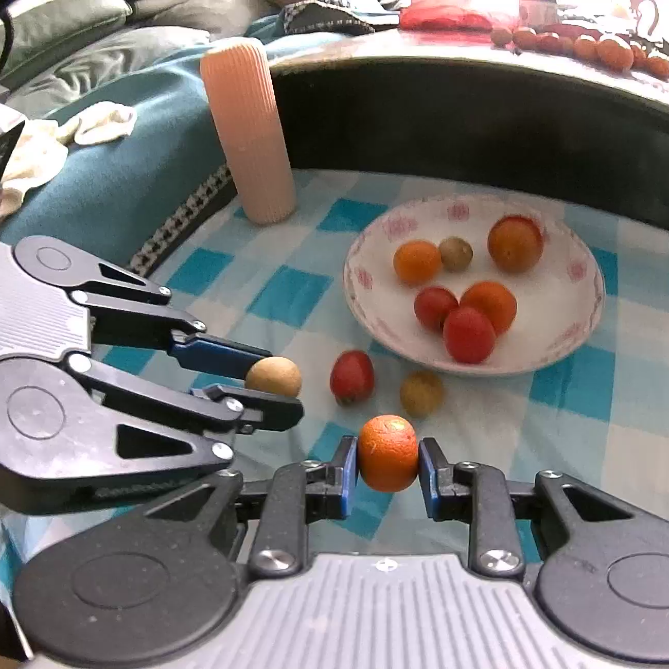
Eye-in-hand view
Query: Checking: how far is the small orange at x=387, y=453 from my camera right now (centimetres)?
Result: 13 centimetres
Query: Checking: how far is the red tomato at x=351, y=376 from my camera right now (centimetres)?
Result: 22 centimetres
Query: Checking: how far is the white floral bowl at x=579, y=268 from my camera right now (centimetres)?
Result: 25 centimetres
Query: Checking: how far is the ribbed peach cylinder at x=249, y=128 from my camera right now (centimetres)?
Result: 27 centimetres
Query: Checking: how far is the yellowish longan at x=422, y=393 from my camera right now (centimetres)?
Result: 21 centimetres
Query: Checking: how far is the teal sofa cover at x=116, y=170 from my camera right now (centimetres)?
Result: 25 centimetres
